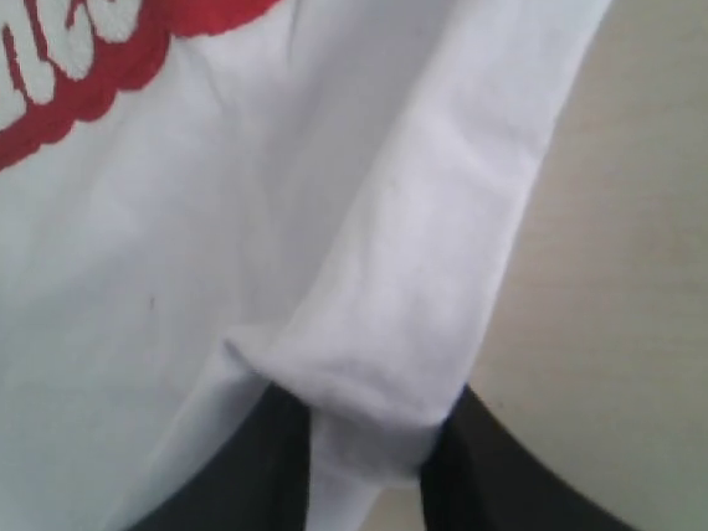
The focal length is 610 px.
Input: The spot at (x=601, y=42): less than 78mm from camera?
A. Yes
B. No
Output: B.
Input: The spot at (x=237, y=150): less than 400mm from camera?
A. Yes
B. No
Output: A.
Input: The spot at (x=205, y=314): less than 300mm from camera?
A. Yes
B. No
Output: A.
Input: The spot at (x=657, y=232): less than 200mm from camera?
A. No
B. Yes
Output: B.
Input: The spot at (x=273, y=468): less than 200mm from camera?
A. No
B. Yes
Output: B.
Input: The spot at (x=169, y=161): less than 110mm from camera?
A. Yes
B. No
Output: B.
